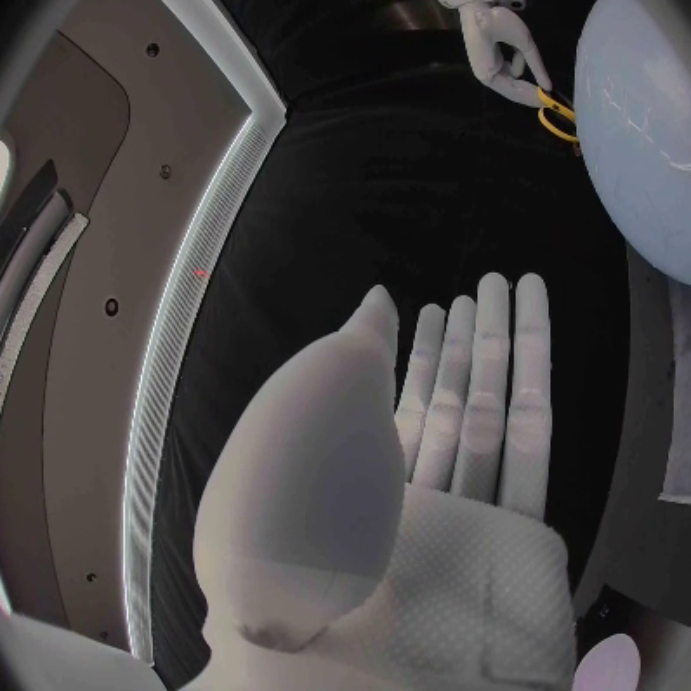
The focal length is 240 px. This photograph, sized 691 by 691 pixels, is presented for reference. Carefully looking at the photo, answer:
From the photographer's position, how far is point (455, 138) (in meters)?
0.74

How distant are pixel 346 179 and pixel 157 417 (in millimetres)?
1381

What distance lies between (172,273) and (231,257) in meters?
0.33

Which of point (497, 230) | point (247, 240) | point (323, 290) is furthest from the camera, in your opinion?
point (247, 240)

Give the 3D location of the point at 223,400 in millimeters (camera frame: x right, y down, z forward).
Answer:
(-540, 185, 956)

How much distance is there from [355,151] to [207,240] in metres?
0.86

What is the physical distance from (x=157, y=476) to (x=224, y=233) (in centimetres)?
121.9

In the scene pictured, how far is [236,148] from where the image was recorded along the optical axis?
1.14 m

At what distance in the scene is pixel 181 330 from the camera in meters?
1.13

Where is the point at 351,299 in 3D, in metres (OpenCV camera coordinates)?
(0.019, -0.122, 0.775)

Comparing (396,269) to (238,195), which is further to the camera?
(238,195)

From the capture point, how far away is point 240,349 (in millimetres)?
969

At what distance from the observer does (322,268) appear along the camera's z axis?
0.87 metres

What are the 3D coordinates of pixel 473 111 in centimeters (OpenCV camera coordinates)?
(51.3, -79.4, 72.7)

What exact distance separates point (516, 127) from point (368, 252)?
0.73 m

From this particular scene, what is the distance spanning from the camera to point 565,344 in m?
0.45

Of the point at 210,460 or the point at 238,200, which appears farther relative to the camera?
the point at 238,200

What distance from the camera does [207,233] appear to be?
3.767 ft

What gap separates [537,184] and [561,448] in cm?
66.1

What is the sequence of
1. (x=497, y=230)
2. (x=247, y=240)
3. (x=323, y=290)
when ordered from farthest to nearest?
1. (x=247, y=240)
2. (x=323, y=290)
3. (x=497, y=230)

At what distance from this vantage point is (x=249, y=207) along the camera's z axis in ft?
4.00

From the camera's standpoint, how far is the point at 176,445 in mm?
1075
